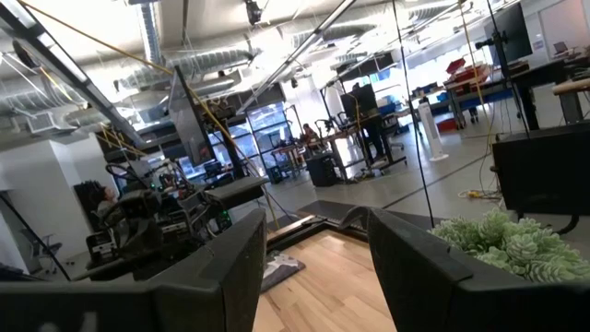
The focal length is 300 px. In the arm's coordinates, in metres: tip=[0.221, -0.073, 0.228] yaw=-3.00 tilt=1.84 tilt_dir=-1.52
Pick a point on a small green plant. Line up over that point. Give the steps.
Small green plant: pixel (519, 247)
Going straight down, the gripper lands: below the image
Offset right in the image ≈ 0.158 m
Offset up in the image ≈ 0.141 m
Image right, in the arm's axes = (cos(yaw), sin(yaw)) = (cos(-3.00), sin(-3.00)) = (-0.990, -0.141)
Image up, in the arm's axes = (-sin(yaw), cos(yaw)) = (0.141, -0.990)
Move = offset right × image right + offset up × image up = 0.158 × (-0.990, -0.141) + 0.141 × (0.141, -0.990) = (-0.137, -0.162) m
New position = tip + move = (0.221, -0.073) + (-0.137, -0.162) = (0.084, -0.235) m
Distance to move = √((-0.137)² + (-0.162)²) = 0.212 m
Lined up already (within 0.02 m)? 0.212 ≥ 0.02, so no
